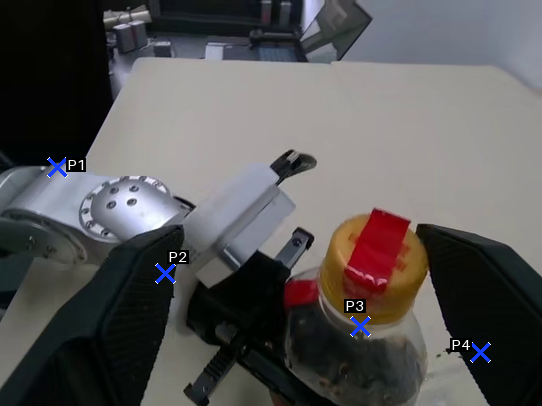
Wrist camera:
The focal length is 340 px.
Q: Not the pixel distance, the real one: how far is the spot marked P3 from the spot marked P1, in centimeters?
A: 24.0
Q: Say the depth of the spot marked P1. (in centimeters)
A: 24.5
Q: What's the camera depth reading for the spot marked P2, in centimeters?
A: 8.7
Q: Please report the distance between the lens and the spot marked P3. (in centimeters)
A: 9.9
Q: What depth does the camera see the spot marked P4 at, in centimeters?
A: 7.3
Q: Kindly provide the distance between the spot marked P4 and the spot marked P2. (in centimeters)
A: 7.6
